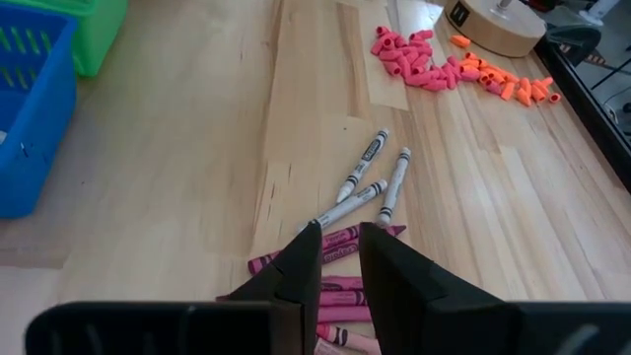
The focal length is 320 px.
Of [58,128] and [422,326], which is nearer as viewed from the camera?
[422,326]

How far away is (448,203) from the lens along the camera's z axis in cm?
25.7

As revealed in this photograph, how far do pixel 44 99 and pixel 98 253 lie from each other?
0.264 ft

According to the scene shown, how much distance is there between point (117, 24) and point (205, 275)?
0.701 feet

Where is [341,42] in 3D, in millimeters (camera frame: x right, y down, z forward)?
(30, -150, 348)

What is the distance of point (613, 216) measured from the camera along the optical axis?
1.007 ft

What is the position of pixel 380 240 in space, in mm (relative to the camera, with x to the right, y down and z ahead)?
(19, 17, 90)

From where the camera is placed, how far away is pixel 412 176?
263 mm

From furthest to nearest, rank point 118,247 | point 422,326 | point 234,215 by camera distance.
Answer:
point 234,215, point 118,247, point 422,326

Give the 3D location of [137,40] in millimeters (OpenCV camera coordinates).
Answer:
(-147, -116, 263)

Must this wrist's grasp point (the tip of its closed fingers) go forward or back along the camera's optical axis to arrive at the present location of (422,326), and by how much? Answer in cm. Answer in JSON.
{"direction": "back", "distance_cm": 4.5}

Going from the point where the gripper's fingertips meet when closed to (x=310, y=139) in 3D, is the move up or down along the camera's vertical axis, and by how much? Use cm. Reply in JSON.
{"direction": "up", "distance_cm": 5.1}

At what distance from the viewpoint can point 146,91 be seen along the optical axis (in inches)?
9.28

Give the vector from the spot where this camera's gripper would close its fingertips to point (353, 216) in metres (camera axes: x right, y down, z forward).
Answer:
(0.017, 0.007, 0.116)

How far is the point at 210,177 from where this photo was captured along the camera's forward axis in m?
0.21

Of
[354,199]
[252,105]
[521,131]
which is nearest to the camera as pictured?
[354,199]

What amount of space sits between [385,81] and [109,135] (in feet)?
0.83

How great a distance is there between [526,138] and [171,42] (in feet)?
1.20

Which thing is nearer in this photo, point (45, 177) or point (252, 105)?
point (45, 177)

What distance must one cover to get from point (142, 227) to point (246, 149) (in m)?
0.09

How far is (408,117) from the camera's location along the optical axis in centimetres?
30.5

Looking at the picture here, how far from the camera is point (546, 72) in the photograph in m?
0.45

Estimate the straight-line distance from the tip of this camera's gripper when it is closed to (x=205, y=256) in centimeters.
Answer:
10.5

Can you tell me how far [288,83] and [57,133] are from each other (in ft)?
0.57

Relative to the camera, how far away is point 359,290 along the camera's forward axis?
189 millimetres

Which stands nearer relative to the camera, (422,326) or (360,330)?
(422,326)

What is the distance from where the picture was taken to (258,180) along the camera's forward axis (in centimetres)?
21.9
